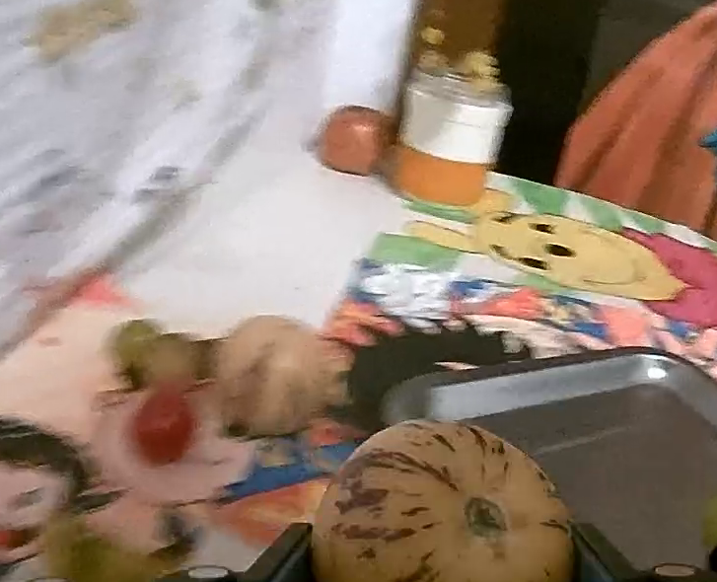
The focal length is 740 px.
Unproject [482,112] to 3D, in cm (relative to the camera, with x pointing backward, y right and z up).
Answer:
(-57.0, 9.7, 14.4)

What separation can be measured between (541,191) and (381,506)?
0.583 meters

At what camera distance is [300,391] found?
0.298 m

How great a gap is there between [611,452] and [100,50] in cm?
29.9

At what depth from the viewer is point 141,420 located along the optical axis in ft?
0.911

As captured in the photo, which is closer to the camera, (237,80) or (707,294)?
(237,80)

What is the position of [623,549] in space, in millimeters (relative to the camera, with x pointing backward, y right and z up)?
(-272, 108, -105)

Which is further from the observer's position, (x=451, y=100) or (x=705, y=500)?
(x=451, y=100)

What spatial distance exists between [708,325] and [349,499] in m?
0.401

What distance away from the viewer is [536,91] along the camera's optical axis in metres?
0.858

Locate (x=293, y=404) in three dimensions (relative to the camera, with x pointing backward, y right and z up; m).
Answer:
(-0.297, -0.027, -0.046)

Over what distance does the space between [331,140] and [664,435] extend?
1.311ft

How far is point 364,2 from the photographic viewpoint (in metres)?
0.657

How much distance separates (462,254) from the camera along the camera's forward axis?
0.525 m

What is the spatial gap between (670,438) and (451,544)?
0.887 ft

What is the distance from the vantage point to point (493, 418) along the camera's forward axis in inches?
13.52

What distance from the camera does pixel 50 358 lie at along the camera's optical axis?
322 millimetres

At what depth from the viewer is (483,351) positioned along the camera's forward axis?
1.337ft

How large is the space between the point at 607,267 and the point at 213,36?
13.51 inches

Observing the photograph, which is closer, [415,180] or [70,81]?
[70,81]

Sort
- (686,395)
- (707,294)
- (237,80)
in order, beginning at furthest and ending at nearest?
(707,294)
(237,80)
(686,395)

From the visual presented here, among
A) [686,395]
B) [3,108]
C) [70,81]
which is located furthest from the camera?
[686,395]

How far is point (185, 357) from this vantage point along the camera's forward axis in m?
0.319
